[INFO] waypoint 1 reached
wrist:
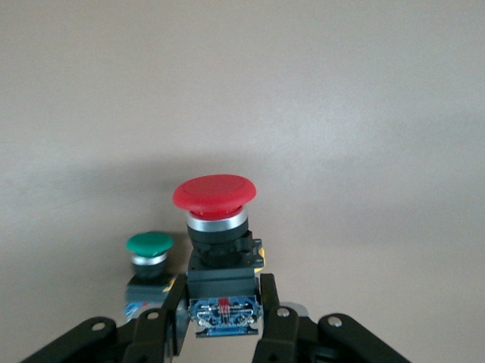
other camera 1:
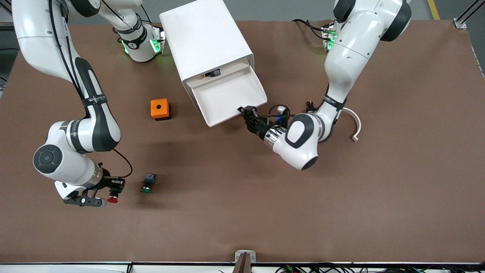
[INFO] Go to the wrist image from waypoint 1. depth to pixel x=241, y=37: 255 millimeters.
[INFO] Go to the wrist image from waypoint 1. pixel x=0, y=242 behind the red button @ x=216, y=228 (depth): 136 millimeters.
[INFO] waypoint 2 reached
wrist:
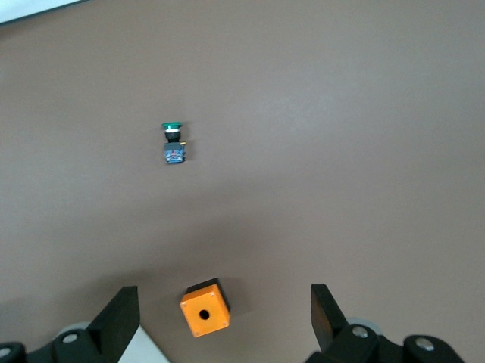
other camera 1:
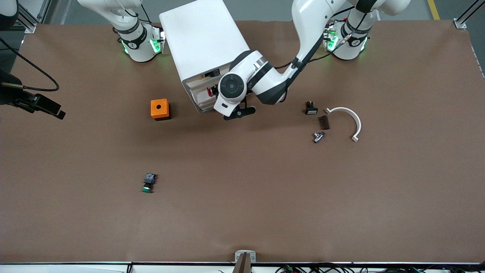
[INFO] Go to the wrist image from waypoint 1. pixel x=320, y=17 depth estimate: 255 millimeters.
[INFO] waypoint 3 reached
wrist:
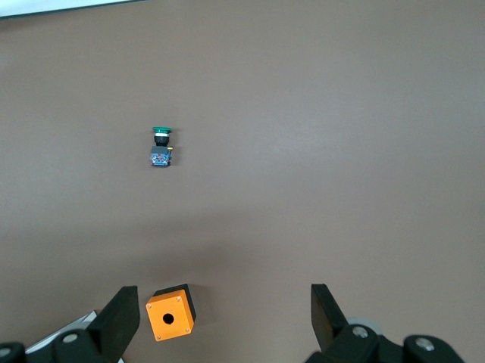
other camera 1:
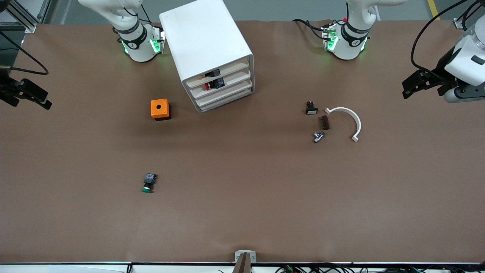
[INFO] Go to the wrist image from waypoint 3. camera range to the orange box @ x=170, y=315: 585 millimeters.
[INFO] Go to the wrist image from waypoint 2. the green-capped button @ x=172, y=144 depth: 561 millimeters.
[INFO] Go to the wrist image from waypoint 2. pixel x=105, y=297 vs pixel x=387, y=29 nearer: Pixel x=387, y=29.
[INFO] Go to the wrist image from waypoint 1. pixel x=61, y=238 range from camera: 271 millimeters.
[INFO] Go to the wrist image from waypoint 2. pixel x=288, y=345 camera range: 641 millimeters.
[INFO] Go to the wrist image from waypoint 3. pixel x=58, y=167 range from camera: 619 millimeters.
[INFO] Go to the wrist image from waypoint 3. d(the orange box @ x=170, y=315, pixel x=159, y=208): 217 millimeters.
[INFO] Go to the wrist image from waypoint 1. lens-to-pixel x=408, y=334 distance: 288 millimeters.
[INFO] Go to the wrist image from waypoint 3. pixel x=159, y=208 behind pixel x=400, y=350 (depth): 521 millimeters.
